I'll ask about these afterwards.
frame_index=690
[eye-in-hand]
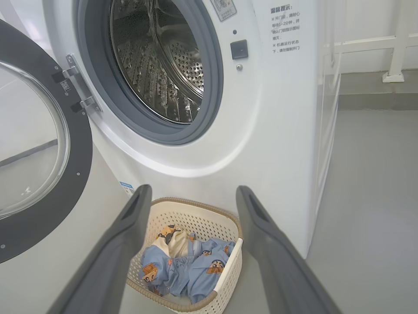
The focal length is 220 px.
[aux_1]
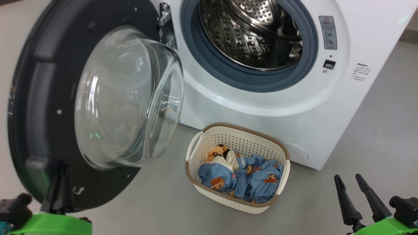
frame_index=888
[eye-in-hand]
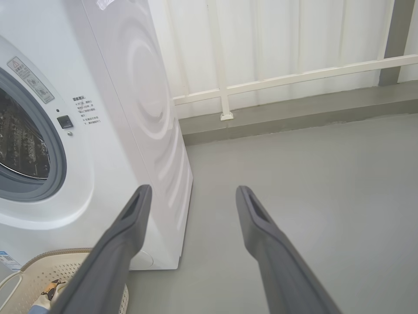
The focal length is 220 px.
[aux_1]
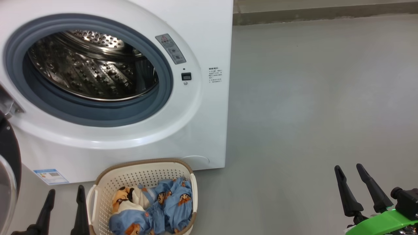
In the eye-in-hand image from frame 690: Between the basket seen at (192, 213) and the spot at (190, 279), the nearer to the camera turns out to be the spot at (190, 279).
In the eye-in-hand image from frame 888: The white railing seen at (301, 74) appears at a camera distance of 1.18 m.
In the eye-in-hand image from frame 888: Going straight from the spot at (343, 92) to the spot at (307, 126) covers 0.37 m.
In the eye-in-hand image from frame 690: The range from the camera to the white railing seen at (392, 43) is 0.93 m.
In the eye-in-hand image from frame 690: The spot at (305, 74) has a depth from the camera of 0.27 m.
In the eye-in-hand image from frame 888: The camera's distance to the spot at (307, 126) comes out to 1.17 m.
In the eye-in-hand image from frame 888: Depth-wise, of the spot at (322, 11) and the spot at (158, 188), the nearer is the spot at (158, 188).
